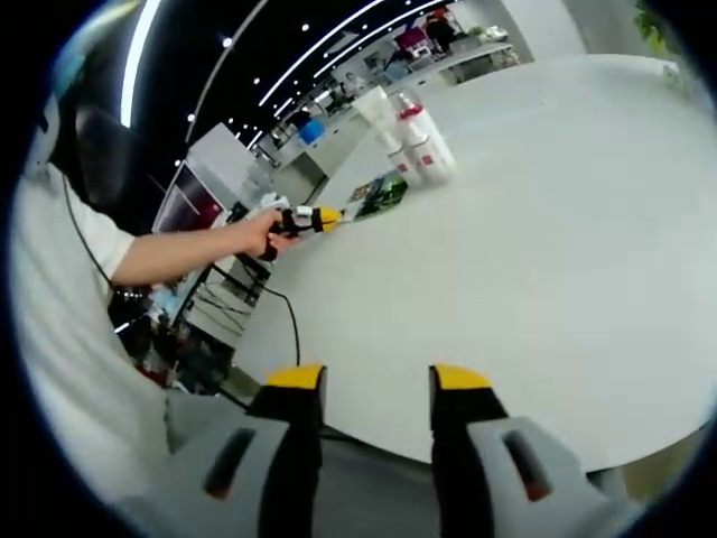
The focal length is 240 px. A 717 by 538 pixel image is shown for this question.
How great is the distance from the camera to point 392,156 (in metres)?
0.351

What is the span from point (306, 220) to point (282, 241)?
65 mm

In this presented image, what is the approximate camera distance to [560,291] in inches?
6.13

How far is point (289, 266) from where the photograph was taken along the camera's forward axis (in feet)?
1.744

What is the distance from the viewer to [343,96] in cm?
427.5

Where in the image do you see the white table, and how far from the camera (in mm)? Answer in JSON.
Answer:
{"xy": [538, 224], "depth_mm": 207}

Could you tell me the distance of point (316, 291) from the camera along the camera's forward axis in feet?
1.276

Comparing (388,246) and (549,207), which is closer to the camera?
(549,207)

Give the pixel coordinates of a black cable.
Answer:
(296, 328)

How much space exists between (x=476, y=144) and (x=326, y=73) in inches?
231.31

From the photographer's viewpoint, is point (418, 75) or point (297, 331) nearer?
point (297, 331)

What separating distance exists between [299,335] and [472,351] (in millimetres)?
263

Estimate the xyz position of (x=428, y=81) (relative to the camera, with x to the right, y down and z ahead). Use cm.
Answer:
(50.3, -171.9, 170.0)

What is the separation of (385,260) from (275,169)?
4.037 metres

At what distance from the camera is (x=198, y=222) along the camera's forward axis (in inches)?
23.17

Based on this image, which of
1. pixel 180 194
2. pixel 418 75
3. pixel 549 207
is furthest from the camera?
pixel 418 75

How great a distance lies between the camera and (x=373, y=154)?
685 millimetres

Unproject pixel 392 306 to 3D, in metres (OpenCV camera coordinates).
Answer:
(0.020, 0.051, 0.269)

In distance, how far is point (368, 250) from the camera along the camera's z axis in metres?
0.370
